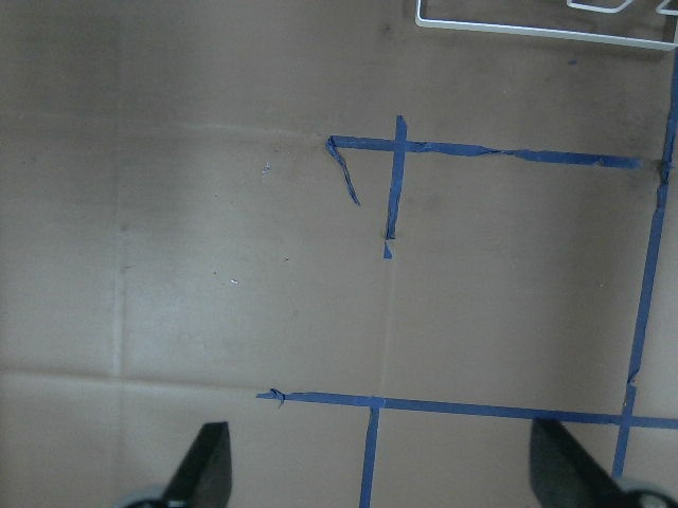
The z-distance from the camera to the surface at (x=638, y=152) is 438 millimeters.
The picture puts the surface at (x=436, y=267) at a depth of 453 millimeters.
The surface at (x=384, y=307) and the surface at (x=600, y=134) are 246 millimeters apart.
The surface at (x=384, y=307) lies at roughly 458 millimeters from the camera.
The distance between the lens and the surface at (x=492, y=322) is 459 millimeters.
